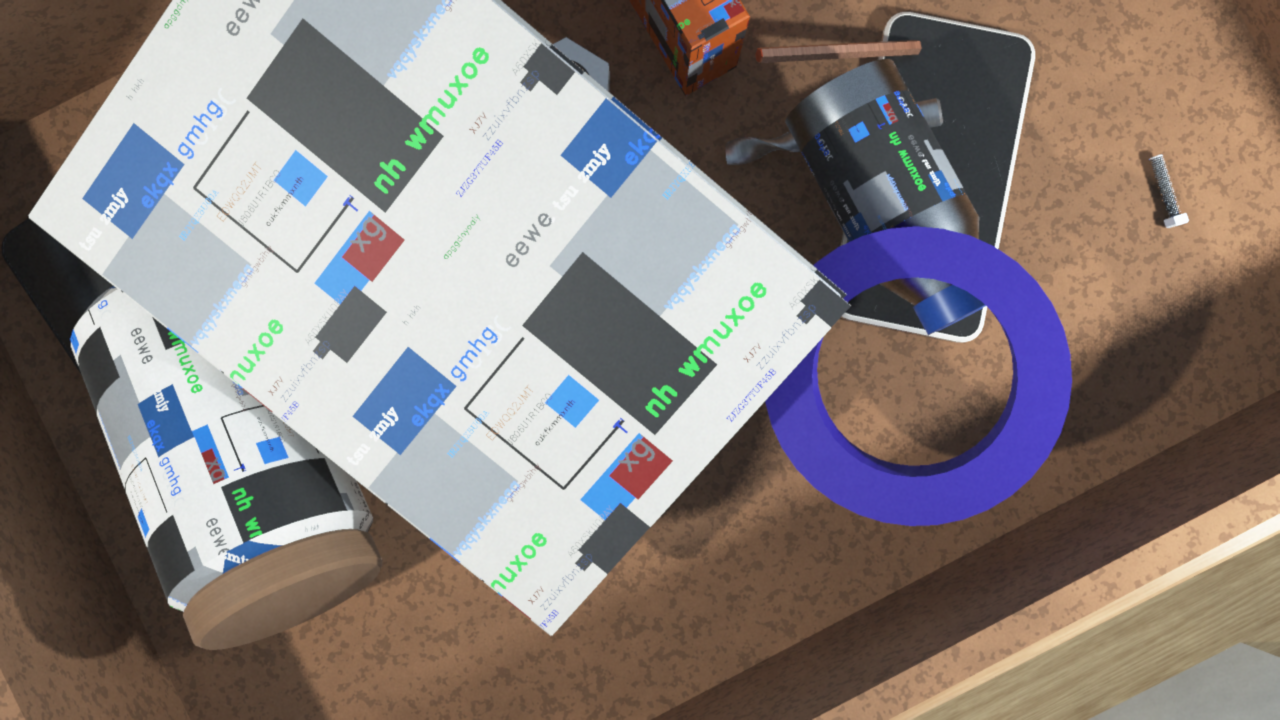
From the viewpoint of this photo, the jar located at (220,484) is 441 mm away.
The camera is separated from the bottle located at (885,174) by 478 mm.
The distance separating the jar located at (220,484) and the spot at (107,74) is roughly 227 mm.
